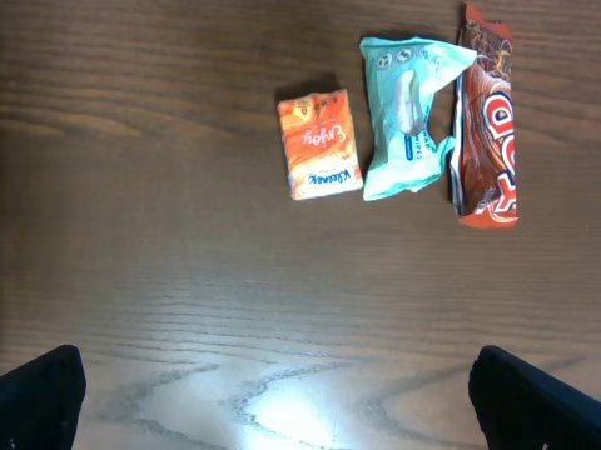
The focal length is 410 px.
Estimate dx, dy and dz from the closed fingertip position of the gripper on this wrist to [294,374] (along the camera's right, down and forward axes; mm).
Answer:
(2, 87, 234)

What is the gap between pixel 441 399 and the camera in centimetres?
34.2

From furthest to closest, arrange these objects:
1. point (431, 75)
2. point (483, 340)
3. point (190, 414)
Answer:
point (483, 340), point (190, 414), point (431, 75)

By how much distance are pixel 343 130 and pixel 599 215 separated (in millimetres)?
236

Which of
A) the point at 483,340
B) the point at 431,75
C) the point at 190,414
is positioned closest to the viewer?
the point at 431,75

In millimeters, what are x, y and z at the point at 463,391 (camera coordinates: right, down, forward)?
(135, 139, 344)

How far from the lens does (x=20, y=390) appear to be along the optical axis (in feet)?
0.242

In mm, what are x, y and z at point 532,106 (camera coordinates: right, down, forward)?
(191, -98, 345)

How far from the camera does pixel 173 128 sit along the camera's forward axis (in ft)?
1.029

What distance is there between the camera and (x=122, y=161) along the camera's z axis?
31.0cm

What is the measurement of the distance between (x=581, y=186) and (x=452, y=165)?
11.6 centimetres

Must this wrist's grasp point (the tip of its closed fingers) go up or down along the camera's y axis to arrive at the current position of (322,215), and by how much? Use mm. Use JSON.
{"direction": "up", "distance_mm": 41}

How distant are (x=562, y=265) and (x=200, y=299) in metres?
0.301

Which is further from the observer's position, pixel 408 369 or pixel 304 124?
pixel 408 369

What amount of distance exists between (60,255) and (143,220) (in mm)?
70

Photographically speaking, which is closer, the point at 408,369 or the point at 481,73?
the point at 481,73

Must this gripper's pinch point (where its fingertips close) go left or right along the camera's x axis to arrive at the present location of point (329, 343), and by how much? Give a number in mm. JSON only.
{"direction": "right", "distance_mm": 30}

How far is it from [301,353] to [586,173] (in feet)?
0.921

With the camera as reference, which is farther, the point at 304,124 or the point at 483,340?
the point at 483,340

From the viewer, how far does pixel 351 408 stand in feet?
1.097

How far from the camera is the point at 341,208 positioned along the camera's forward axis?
1.081ft

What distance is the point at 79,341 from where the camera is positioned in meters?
0.310

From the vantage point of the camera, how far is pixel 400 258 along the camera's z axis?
0.336 metres

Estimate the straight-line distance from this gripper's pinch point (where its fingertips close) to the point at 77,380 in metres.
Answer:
0.049

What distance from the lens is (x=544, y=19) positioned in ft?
1.130

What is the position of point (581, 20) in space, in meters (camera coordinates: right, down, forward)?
(0.232, -0.169, 0.348)

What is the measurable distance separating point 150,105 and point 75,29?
0.083 meters
